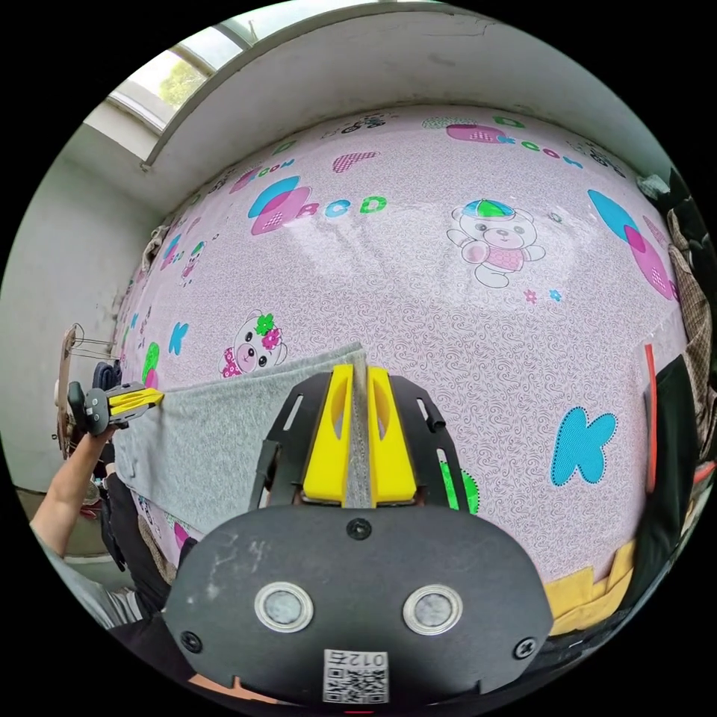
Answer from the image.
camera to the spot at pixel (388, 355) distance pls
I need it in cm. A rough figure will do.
Around 18 cm.
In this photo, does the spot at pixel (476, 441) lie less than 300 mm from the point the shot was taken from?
Yes.
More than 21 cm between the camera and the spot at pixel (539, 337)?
No.
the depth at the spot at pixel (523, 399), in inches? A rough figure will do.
Around 5 in.
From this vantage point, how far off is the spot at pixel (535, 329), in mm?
Around 139 mm.
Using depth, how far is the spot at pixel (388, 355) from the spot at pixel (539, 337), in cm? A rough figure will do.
Around 13 cm.
